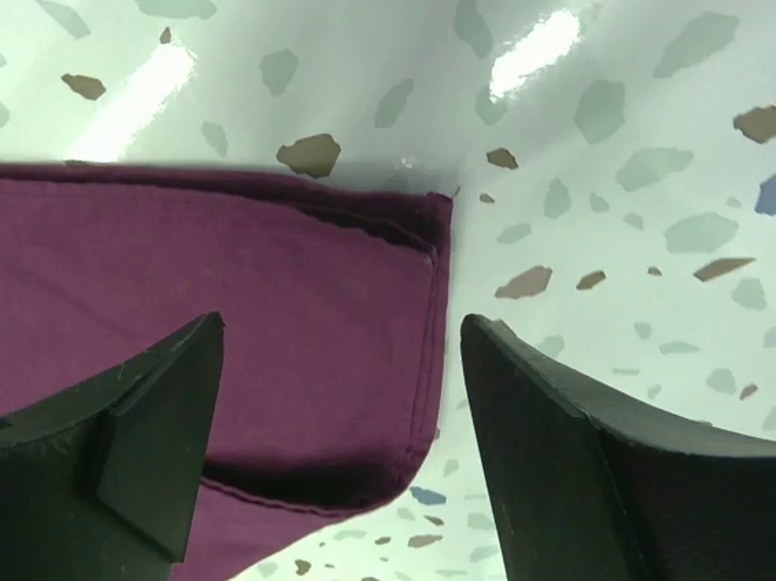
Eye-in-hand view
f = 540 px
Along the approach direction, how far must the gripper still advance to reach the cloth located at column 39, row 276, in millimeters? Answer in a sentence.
The forward distance from the fingertips along the gripper's axis to the cloth located at column 39, row 276 is 45 mm.
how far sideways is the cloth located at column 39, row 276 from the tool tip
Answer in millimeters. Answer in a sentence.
The lateral offset of the cloth located at column 39, row 276 from the gripper fingertips is 115 mm to the left.
